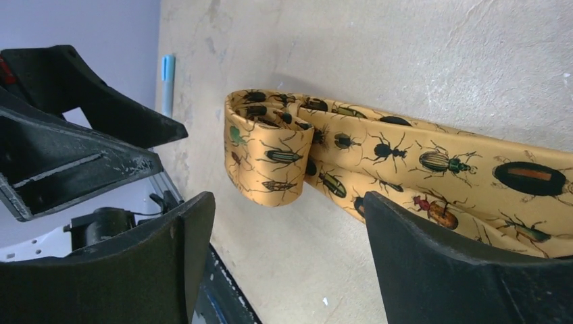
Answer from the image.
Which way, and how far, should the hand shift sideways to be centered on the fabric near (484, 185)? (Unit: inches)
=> right 3.3 in
